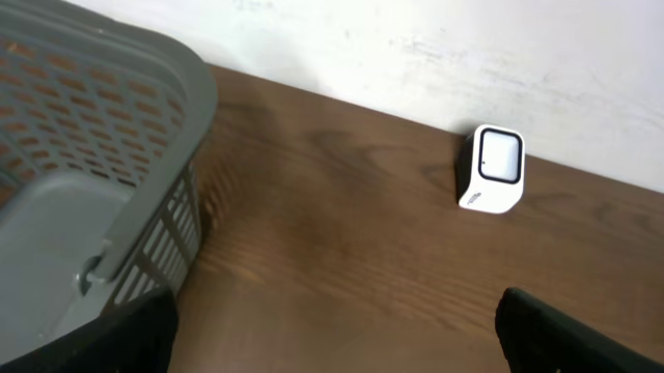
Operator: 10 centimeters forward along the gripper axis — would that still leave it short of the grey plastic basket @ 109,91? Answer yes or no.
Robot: yes
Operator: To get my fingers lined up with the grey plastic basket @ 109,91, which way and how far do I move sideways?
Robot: left: 21.4 centimeters
